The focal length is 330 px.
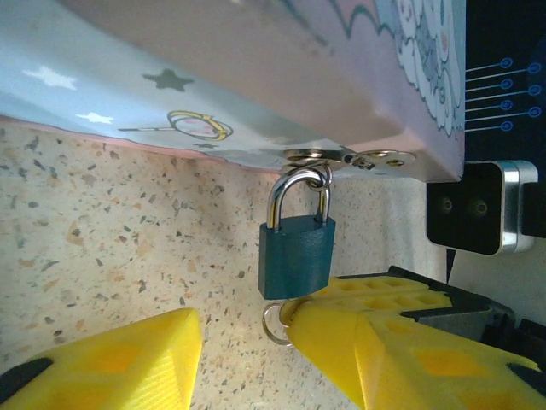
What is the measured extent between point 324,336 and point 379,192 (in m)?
0.192

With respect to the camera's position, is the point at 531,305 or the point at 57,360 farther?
the point at 531,305

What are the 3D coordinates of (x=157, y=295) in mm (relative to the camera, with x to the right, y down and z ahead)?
(-37, 29, 105)

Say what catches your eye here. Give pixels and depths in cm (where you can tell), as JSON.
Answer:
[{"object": "speckled table", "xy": [103, 222], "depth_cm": 9.1}, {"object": "lavender tin box", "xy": [255, 68]}, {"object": "small teal padlock", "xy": [295, 254], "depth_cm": 10.2}]

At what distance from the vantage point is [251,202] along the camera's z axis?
0.143m

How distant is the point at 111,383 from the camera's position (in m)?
0.057

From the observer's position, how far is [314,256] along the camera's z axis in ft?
0.345

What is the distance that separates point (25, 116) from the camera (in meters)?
0.070

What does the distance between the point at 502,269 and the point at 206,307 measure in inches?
5.05

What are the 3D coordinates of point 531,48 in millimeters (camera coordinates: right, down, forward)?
(441, -266, 560)

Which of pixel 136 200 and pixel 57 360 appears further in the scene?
pixel 136 200

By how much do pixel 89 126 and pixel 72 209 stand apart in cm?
2.3

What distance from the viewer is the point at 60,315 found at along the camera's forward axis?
0.082m

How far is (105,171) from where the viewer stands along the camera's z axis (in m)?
0.091

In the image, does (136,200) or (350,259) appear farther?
(350,259)

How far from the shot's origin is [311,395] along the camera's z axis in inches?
7.27

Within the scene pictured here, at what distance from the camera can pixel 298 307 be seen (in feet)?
0.391
